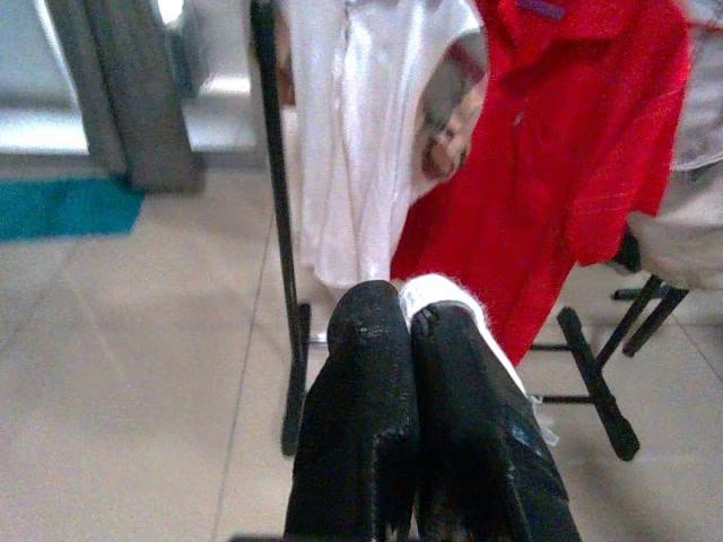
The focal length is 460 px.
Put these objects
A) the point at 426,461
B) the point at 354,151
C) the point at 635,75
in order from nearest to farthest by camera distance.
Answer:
the point at 426,461
the point at 635,75
the point at 354,151

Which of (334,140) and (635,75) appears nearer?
(635,75)

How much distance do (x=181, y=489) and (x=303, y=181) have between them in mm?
570

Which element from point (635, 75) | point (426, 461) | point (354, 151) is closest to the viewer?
point (426, 461)

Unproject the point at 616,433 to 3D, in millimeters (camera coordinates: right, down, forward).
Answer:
(475, 308, 866)

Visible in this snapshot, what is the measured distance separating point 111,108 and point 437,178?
3.304 feet

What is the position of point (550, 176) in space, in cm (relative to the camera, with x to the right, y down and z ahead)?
(23.3, -11.9, 57.7)

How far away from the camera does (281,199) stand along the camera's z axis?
2.180ft

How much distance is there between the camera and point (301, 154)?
667 mm

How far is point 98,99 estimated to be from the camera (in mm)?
1128

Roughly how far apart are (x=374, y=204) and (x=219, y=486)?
56.7cm

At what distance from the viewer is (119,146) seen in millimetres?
1217

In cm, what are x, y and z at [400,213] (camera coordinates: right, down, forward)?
(4.6, -7.6, 61.5)

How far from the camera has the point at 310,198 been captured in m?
0.70

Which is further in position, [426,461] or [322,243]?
[322,243]

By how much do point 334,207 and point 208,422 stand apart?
500 mm

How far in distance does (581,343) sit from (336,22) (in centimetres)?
81.7

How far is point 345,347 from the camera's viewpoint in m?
0.07

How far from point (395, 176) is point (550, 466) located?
1.752ft

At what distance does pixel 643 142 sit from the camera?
469 millimetres

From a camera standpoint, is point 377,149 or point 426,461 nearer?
point 426,461

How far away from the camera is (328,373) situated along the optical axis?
69 mm

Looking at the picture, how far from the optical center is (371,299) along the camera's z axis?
0.08 m
